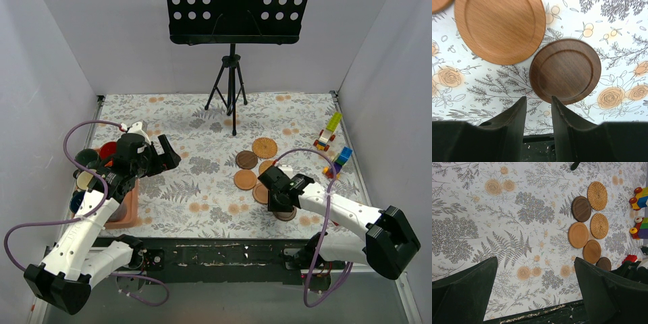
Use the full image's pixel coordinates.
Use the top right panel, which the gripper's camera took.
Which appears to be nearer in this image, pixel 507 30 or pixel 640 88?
pixel 507 30

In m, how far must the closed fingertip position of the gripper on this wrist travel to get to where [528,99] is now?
0.041

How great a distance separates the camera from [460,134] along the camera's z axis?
0.034 m

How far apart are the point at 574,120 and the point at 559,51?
0.090 metres

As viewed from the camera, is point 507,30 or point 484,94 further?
point 484,94

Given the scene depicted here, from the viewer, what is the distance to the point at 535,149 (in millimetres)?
248

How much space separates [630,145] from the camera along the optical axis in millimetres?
30

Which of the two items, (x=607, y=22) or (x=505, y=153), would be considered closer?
(x=505, y=153)

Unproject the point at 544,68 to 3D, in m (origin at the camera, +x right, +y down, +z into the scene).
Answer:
(0.005, -0.017, 0.160)

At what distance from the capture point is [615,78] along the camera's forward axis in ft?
0.584

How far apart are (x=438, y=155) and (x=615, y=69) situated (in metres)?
0.190

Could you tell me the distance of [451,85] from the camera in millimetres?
171

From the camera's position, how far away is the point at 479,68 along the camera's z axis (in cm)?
16.2

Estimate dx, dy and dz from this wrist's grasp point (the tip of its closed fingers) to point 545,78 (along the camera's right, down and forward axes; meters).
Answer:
(0.008, -0.024, 0.018)

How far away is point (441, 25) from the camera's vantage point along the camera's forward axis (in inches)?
5.41

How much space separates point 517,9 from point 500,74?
0.257 ft

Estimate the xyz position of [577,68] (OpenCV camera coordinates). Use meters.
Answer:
(0.046, -0.017, 0.162)

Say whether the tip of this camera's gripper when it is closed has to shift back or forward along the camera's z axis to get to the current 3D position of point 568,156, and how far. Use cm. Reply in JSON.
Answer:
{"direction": "back", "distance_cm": 8.1}

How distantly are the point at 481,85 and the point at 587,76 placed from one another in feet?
0.450

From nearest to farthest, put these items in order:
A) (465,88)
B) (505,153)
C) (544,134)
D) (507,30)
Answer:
(505,153), (507,30), (465,88), (544,134)

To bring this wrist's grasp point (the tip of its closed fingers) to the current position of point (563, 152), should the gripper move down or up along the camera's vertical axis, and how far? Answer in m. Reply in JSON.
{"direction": "down", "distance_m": 0.022}

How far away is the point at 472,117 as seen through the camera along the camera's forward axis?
7.82 inches

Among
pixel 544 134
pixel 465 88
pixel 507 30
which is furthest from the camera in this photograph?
pixel 544 134

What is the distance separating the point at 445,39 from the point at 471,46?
31 millimetres

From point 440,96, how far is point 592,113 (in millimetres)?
221

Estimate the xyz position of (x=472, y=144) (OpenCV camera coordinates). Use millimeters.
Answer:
(-21, 19, 40)

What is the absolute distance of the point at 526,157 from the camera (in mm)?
256
